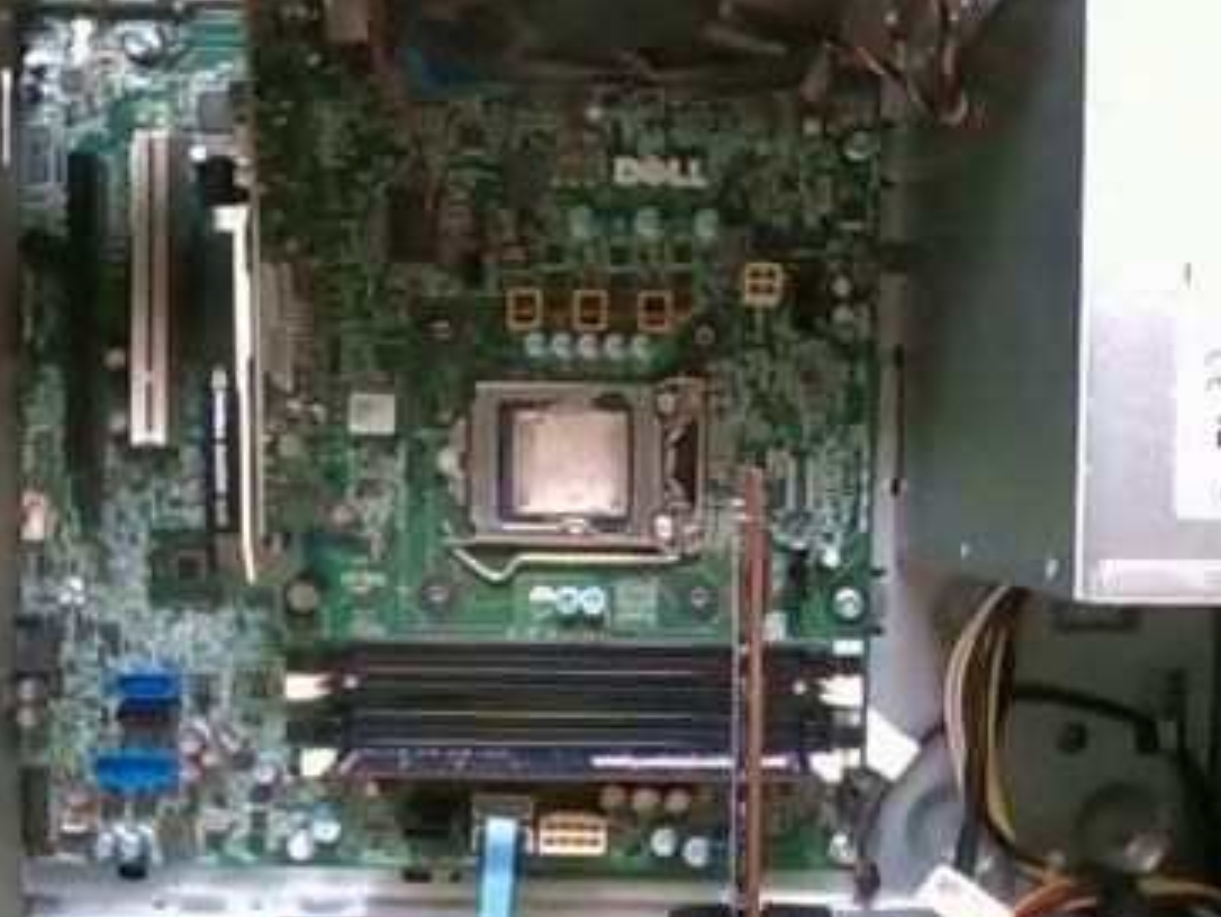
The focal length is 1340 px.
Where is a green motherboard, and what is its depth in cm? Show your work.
Pixel: (409, 365)
Endpoints: (25, 414), (871, 447)
Span in the image = sqrt((871 - 25)**2 + (447 - 414)**2) = 847 px
True span ~ 24.3 cm
Distance = focal length * true span / span in the image = 1340 * 24.3 / 847 = 38.4 cm
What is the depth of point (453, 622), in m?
0.386
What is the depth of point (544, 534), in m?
0.380
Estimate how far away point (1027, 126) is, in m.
0.276
